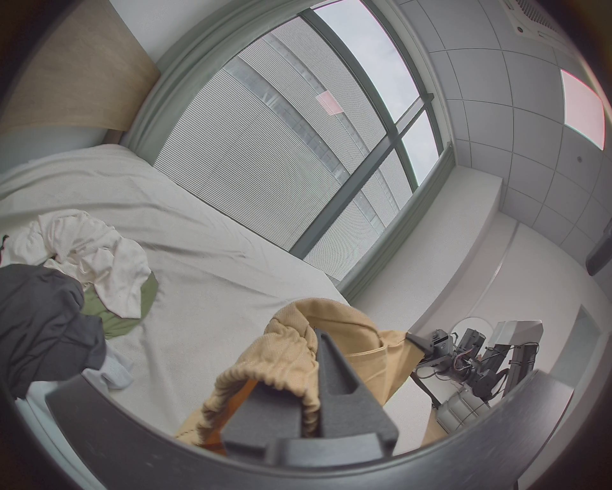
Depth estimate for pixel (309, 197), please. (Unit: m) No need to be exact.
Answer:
1.40 meters.
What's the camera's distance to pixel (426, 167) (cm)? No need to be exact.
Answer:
182 centimeters.
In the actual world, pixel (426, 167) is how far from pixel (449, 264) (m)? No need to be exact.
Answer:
1.33 meters.
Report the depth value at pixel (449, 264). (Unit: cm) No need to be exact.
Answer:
151 centimeters.
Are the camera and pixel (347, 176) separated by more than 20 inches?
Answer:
Yes.
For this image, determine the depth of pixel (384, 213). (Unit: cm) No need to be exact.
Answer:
177 centimeters.
